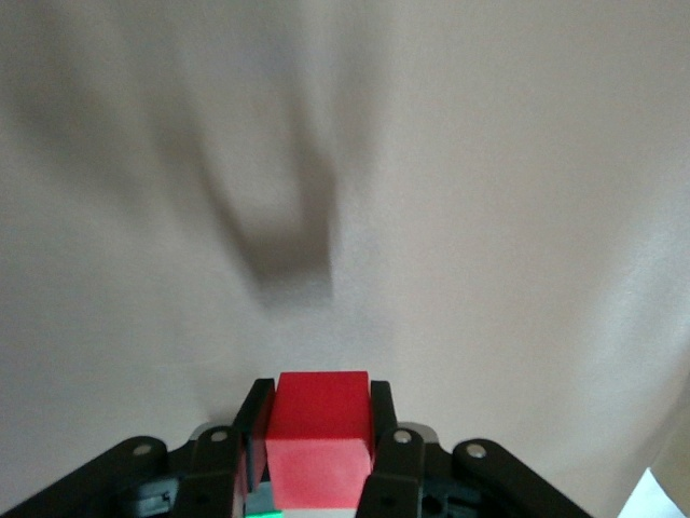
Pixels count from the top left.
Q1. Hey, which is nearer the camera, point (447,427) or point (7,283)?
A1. Point (7,283) sits closer.

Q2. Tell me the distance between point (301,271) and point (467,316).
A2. The distance is about 9.9 centimetres.

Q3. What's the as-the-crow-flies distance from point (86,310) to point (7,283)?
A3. They're about 3.2 centimetres apart.

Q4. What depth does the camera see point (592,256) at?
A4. It's 22.2 centimetres away.

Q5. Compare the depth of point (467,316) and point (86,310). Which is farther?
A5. That would be point (467,316).

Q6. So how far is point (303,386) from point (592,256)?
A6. Straight line: 16.9 centimetres.

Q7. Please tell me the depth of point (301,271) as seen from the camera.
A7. It's 20.3 centimetres away.

